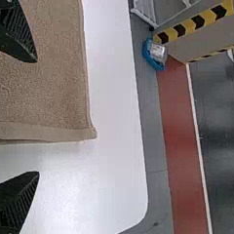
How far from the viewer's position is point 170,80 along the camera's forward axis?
2458mm

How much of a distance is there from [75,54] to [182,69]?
269.6 centimetres

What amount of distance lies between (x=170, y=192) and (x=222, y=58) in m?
3.96

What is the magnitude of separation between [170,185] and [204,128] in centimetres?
133.3

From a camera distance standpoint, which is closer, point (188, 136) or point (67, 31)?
point (67, 31)

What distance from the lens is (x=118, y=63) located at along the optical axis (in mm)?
398

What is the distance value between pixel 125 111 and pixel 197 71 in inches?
125.55

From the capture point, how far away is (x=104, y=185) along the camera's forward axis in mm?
316

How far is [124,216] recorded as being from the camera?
1.092 feet

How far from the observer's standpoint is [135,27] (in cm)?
204.2

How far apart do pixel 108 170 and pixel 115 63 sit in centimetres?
19.1

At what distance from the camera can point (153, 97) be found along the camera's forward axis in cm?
207.2

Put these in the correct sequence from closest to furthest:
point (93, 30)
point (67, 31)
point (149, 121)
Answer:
1. point (67, 31)
2. point (93, 30)
3. point (149, 121)

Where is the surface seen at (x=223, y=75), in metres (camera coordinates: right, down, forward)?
(2.305, -0.895, 4.488)

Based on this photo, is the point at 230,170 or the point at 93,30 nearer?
the point at 93,30

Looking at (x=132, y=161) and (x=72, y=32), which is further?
(x=132, y=161)

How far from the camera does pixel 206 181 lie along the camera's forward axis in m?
2.71

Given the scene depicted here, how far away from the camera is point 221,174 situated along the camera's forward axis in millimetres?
3218

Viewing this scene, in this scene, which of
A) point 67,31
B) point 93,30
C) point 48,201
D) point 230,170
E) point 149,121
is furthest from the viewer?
point 230,170

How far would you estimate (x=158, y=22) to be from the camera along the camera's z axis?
87.46 inches

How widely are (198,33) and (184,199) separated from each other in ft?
5.57

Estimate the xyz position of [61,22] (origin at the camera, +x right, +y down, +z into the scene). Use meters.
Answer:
(-0.077, -0.132, 0.298)

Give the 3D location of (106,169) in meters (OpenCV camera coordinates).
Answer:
(-0.015, 0.080, 0.325)
